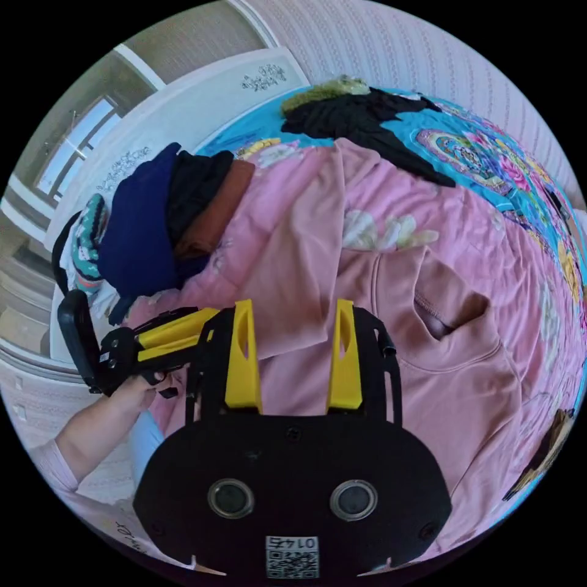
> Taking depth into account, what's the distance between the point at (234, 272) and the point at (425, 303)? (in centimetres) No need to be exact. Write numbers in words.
thirty centimetres
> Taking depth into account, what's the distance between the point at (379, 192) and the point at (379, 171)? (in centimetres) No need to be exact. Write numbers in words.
eight centimetres
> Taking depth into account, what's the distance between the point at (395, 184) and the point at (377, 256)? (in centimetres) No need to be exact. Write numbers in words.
eighteen centimetres
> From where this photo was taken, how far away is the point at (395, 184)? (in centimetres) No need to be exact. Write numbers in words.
twenty-five centimetres
